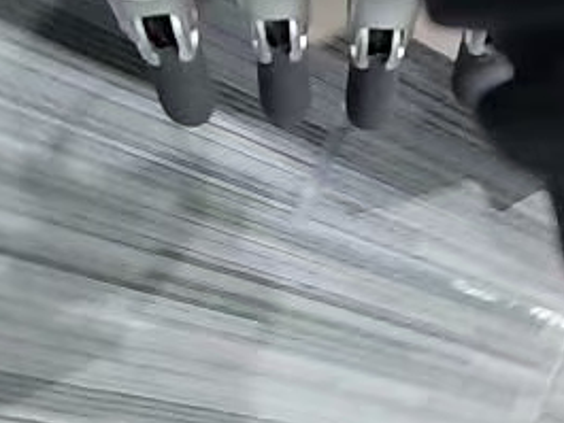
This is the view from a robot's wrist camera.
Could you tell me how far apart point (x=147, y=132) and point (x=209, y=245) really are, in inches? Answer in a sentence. From point (x=147, y=132) to point (x=209, y=245) it is 4.8 in.
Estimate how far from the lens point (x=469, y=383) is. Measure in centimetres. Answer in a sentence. The distance between the lens and point (x=469, y=383) is 77.5 cm.
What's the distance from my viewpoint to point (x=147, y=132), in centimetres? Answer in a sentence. Looking through the camera, point (x=147, y=132) is about 55.2 cm away.
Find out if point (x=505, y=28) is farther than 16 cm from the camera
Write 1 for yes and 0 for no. 0
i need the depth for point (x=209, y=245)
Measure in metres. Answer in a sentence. From the lens, point (x=209, y=245) is about 0.607 m away.
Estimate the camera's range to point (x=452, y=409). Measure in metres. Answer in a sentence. Point (x=452, y=409) sits 0.773 m from the camera.
